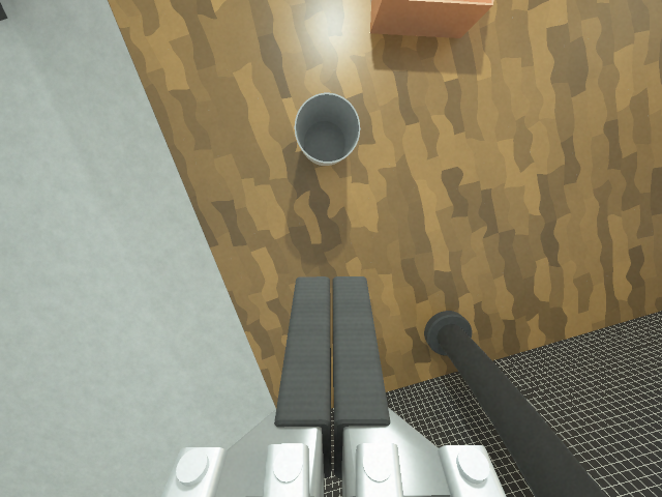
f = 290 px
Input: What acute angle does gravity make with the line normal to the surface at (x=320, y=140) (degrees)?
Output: 0 deg
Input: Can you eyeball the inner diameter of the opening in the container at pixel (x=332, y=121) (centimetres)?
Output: 8 cm
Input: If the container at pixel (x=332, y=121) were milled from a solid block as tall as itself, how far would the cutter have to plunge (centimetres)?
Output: 13 cm
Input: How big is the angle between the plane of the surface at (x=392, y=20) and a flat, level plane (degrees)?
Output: 90 deg
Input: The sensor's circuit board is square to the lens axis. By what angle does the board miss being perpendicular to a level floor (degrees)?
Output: 77 deg
